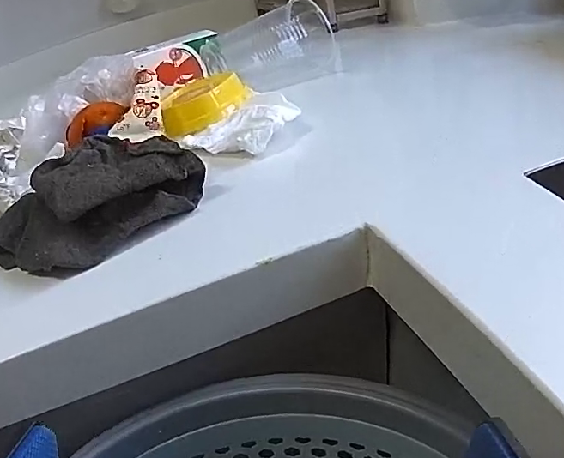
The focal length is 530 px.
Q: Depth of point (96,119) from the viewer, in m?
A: 0.34 metres.
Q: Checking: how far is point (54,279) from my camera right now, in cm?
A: 24 centimetres.
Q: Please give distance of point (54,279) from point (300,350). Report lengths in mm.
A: 130 millimetres.
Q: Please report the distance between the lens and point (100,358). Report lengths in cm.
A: 21 centimetres.
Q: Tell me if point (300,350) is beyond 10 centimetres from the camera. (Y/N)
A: Y.
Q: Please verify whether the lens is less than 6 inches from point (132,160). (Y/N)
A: N.
